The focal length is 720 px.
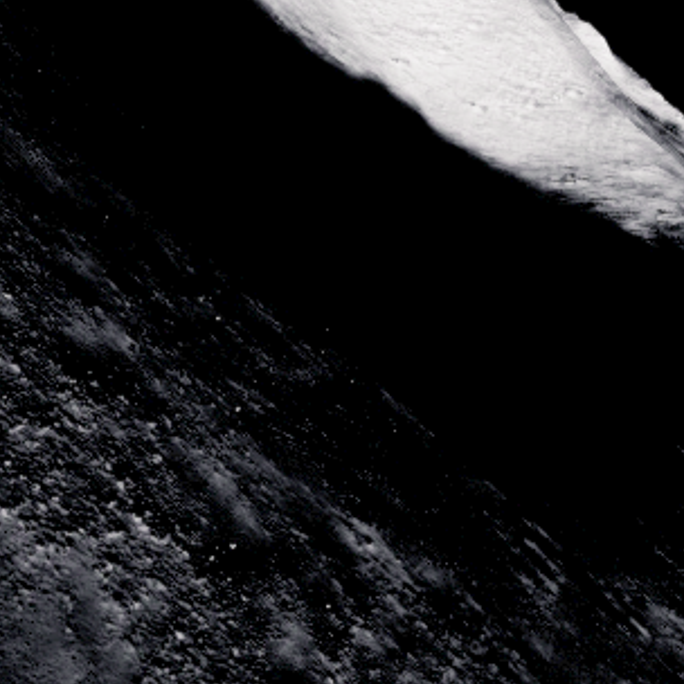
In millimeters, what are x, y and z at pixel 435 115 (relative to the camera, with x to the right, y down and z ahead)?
(9347, -23047, 70663)

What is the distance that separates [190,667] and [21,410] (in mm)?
2251

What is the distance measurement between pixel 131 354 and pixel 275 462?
2198 mm

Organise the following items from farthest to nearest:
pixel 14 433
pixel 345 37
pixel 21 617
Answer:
pixel 345 37 → pixel 14 433 → pixel 21 617

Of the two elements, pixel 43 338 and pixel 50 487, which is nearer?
pixel 50 487

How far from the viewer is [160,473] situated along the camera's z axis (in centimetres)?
658

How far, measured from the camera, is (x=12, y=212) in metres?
6.72

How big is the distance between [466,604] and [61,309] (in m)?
6.90

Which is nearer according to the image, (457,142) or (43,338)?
(43,338)

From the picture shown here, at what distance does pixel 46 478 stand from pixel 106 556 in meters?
0.73

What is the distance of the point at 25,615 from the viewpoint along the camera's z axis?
15.4 ft

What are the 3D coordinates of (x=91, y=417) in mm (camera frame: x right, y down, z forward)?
(-2137, 597, 6147)

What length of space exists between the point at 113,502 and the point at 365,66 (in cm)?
6985

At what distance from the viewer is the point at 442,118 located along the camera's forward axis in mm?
70883

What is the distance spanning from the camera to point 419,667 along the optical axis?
8648 mm

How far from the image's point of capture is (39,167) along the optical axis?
766 cm

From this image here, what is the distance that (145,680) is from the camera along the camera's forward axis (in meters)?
5.28

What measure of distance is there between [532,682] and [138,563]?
7115 mm

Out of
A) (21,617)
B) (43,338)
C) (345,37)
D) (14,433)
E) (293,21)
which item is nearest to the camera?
(21,617)

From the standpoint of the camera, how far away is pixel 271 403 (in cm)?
932

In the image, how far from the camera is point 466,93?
73.7 m

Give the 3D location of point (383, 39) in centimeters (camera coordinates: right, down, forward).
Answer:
(442, -3220, 7241)

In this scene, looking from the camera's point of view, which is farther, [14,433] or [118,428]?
[118,428]
